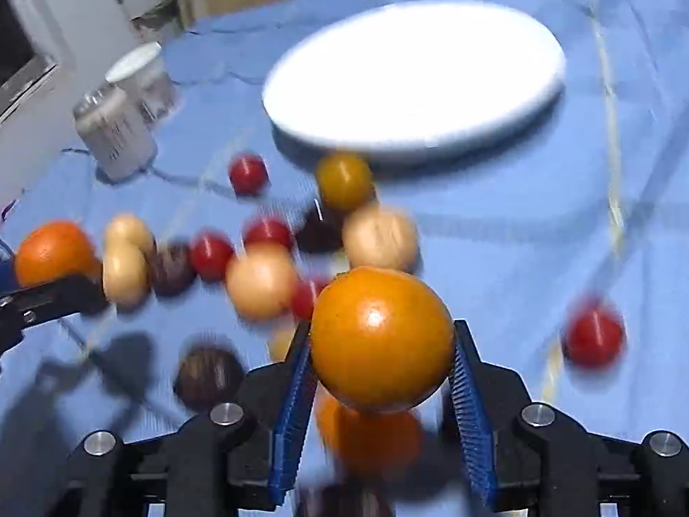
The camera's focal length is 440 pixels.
The span of the small orange fruit at (379, 326) from edge to edge is 4cm.
Of the two, the smaller orange at (367, 444) and the small orange fruit at (379, 326), the one nearest the camera is the small orange fruit.
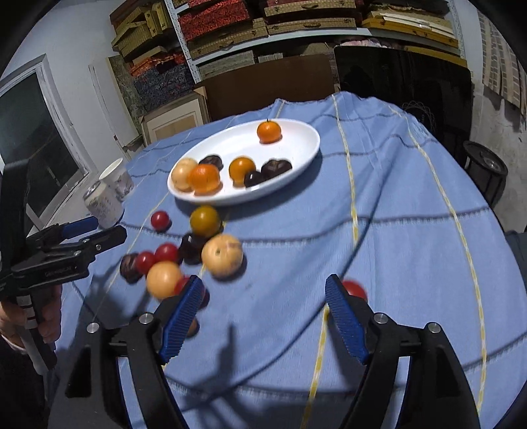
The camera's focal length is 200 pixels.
The span of the tan round fruit at (222, 253) from edge to edge is 4cm.
Of the two, the orange at (269, 131) and the tan round fruit at (222, 253), the one nearest the camera is the tan round fruit.
